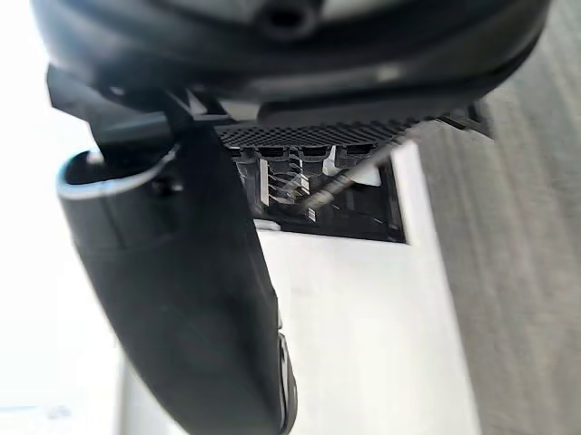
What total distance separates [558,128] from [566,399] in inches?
21.22

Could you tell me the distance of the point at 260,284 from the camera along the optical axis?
0.220 feet

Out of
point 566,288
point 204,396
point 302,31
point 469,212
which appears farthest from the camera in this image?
point 469,212

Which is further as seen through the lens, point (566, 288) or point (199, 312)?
point (566, 288)

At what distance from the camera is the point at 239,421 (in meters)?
0.07

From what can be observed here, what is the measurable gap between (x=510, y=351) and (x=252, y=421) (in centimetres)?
74.0

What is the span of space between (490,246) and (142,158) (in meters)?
0.78

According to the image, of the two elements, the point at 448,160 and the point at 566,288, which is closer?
the point at 566,288

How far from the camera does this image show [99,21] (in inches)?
1.56

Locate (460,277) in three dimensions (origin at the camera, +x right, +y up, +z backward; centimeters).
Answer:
(42.6, -14.7, -69.9)

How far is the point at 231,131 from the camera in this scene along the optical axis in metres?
0.07

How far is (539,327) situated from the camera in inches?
21.47

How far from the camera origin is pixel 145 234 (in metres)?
0.05

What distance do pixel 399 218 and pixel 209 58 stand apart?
2.368ft

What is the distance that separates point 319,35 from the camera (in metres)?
0.04

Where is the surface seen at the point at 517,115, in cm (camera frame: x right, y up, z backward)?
(52.5, 24.6, -63.5)

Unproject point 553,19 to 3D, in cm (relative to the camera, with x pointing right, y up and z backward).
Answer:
(57.9, 44.9, -58.3)

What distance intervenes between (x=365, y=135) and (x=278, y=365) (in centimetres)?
7.1

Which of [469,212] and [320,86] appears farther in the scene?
[469,212]

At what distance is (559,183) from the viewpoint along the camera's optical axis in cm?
55.0

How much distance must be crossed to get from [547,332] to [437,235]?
31.4 centimetres

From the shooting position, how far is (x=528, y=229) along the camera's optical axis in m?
0.59

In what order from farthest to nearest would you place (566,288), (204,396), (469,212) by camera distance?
(469,212) → (566,288) → (204,396)
